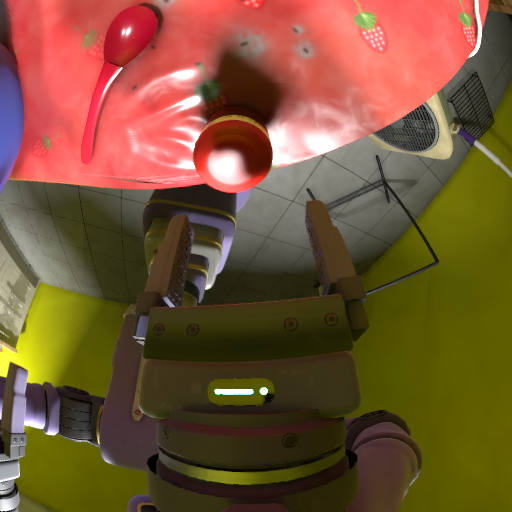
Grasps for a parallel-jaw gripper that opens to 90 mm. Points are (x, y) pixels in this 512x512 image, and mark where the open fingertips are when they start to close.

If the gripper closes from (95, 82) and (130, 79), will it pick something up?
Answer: Yes

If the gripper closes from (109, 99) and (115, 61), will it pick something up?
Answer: No

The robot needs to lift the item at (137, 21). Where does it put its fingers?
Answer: [[91, 85], [118, 101]]

